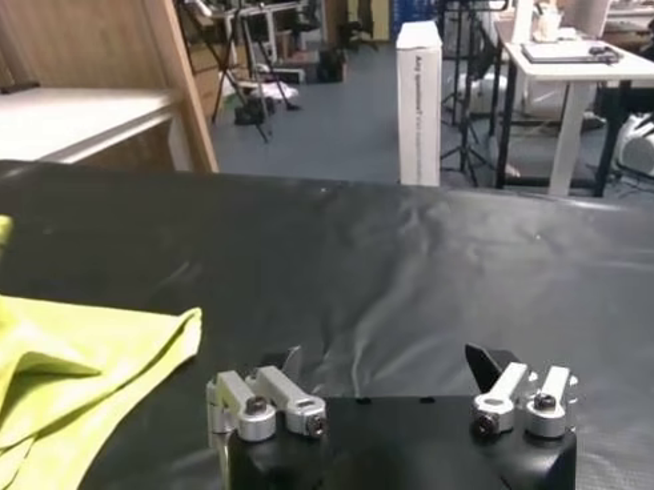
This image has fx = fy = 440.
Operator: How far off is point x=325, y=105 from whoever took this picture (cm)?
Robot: 416.6
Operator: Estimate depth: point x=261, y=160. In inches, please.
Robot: 121.5
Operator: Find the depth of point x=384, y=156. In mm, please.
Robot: 2957
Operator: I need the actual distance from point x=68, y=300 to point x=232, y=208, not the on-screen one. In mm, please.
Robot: 220
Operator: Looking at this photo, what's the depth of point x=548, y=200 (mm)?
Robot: 536
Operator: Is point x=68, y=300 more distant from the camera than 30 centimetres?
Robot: yes
